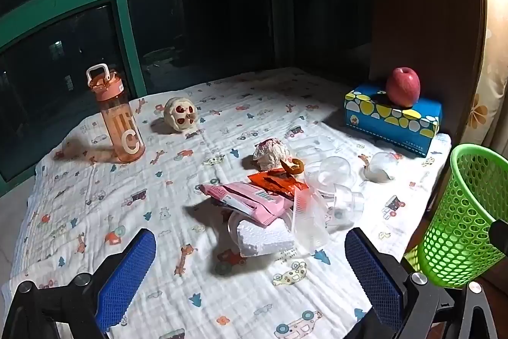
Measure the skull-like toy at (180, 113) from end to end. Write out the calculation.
Actual span ≈ 8.3 cm
Edges: (169, 126), (191, 101)
Span in pixels = √((191 − 169)² + (126 − 101)²) = 33 px
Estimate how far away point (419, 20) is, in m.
0.37
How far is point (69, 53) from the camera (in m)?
0.48
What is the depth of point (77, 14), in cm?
42.6
